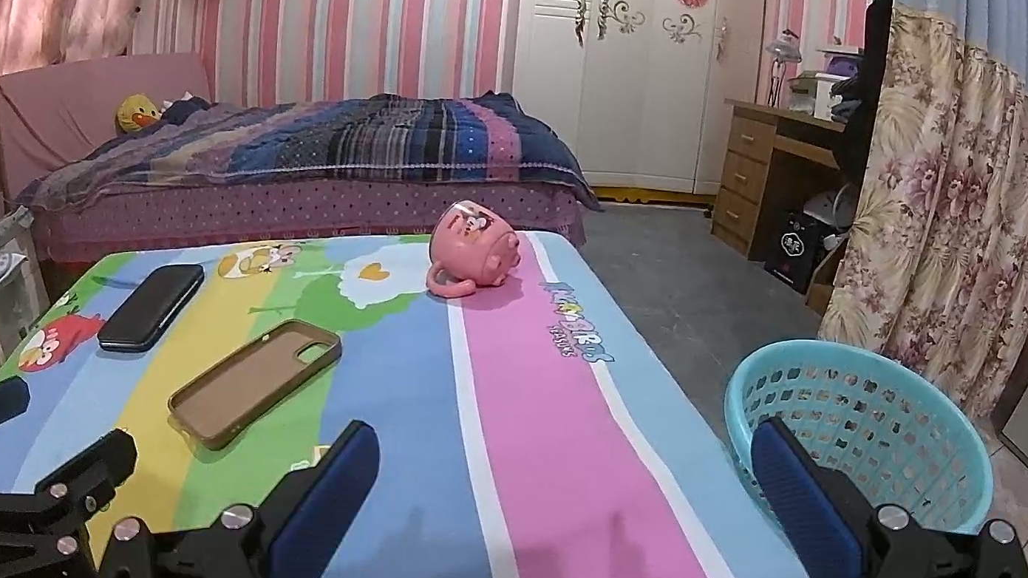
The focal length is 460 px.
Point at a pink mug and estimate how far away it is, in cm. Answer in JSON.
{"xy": [472, 245], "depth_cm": 43.0}
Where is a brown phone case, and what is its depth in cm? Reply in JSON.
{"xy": [259, 375], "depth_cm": 29.0}
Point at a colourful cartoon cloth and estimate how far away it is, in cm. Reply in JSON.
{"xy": [559, 574], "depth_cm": 19.5}
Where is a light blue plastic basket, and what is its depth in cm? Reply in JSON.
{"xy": [866, 417], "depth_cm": 37.4}
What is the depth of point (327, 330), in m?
0.36
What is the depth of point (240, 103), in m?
2.42
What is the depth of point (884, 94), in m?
0.59
